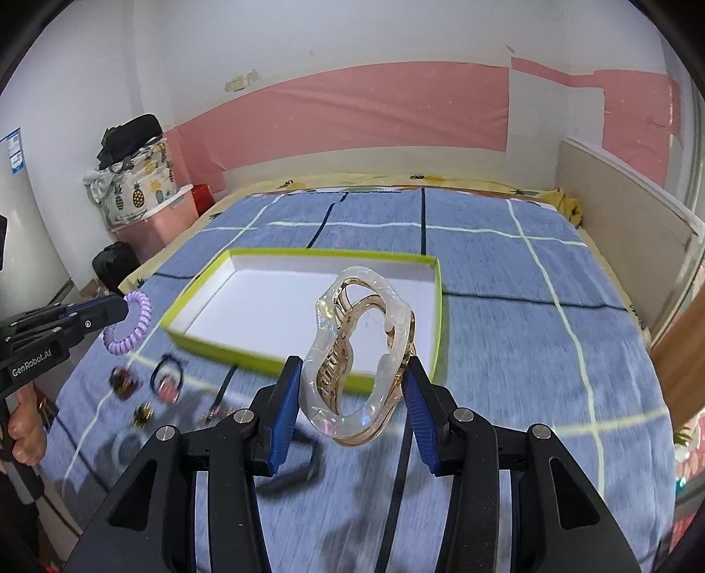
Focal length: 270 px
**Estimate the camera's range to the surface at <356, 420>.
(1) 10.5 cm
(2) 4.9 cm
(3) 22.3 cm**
1

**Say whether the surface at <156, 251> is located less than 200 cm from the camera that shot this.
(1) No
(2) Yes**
2

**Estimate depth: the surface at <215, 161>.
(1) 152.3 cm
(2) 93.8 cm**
1

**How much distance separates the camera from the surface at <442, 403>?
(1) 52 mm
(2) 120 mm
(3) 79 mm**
3

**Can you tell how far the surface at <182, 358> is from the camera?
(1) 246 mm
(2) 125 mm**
1

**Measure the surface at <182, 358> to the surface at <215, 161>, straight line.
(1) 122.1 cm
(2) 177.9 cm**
2

